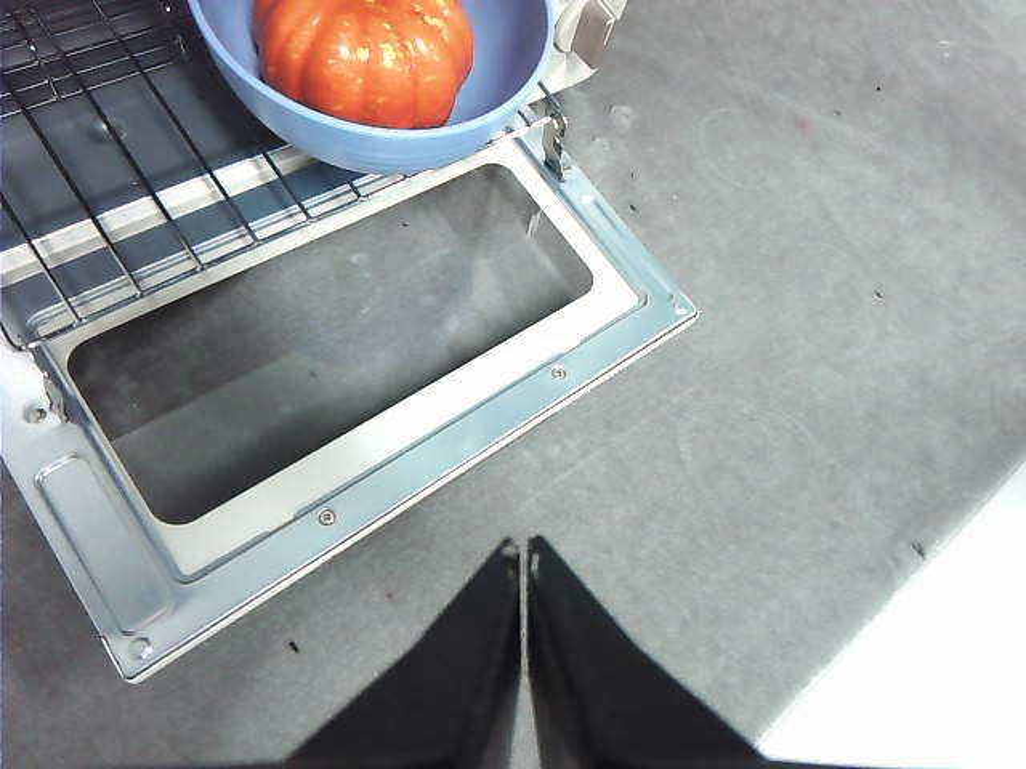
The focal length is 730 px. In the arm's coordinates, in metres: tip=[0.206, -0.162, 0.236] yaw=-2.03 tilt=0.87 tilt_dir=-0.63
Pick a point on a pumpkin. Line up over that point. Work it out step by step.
Pumpkin: at (375, 63)
Where the gripper would land: (430, 691)
Gap right in the picture ≈ -0.044 m
Gap up in the picture ≈ 0.210 m
Picture right, in the arm's axes = (cos(yaw), sin(yaw)) = (cos(-2.03), sin(-2.03)) = (-0.443, -0.896)
Picture up, in the arm's axes = (-sin(yaw), cos(yaw)) = (0.896, -0.443)
Move = gap right * picture right + gap up * picture up = -0.044 * (-0.443, -0.896) + 0.210 * (0.896, -0.443) = (0.208, -0.054) m
Goal = tip + move = (0.206, -0.162) + (0.208, -0.054) = (0.414, -0.216) m
Distance to move = sqrt(0.208^2 + (-0.054)^2) = 0.215 m
Lined up before the move (within 0.02 m)? 0.215 >= 0.02, so no
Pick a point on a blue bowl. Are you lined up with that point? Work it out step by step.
Blue bowl: at (510, 28)
Where the gripper would land: (430, 691)
Gap right in the picture ≈ 0.010 m
Gap up in the picture ≈ 0.262 m
Picture right, in the arm's axes = (cos(yaw), sin(yaw)) = (cos(-2.03), sin(-2.03)) = (-0.443, -0.896)
Picture up, in the arm's axes = (-sin(yaw), cos(yaw)) = (0.896, -0.443)
Move = gap right * picture right + gap up * picture up = 0.010 * (-0.443, -0.896) + 0.262 * (0.896, -0.443) = (0.230, -0.125) m
Goal = tip + move = (0.206, -0.162) + (0.230, -0.125) = (0.436, -0.287) m
Distance to move = sqrt(0.230^2 + (-0.125)^2) = 0.262 m
Lined up (within 0.02 m)? 0.262 >= 0.02, so no
